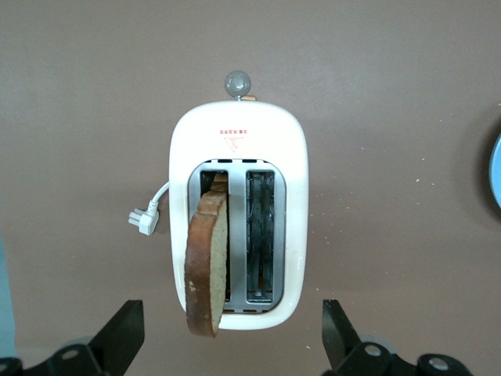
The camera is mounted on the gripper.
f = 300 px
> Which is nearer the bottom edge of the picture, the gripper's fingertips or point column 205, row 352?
Point column 205, row 352 is closer to the bottom edge than the gripper's fingertips.
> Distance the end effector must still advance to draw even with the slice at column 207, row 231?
Around 0.054 metres forward.
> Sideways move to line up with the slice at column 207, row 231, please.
Something like 0.022 metres to the left.
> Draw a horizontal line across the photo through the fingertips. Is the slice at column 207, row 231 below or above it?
In the photo, the slice at column 207, row 231 is above the fingertips.
